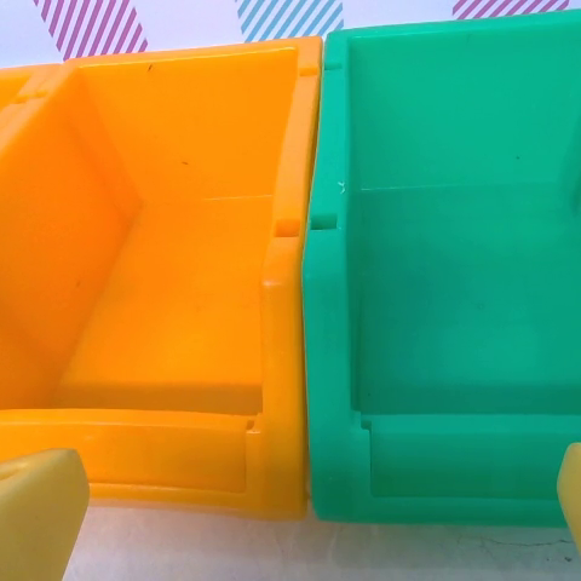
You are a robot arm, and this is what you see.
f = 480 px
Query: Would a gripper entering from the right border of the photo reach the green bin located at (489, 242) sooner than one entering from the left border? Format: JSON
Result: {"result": "yes"}
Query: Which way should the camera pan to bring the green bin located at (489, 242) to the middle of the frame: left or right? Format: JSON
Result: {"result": "right"}
